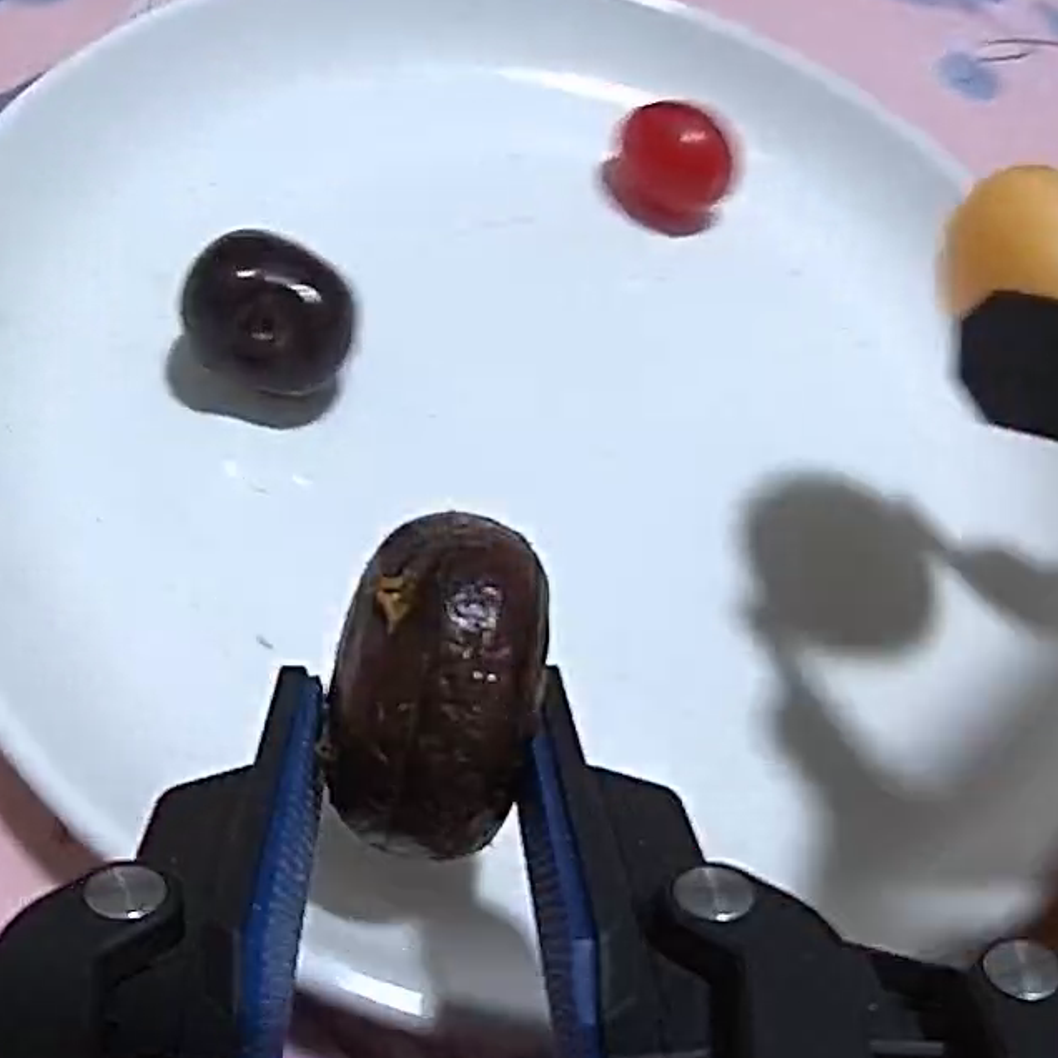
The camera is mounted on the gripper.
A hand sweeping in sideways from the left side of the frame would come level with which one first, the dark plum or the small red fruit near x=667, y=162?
The dark plum.

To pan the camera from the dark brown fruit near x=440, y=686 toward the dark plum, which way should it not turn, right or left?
Right.

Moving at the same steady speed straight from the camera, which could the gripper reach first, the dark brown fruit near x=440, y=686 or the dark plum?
The dark brown fruit.

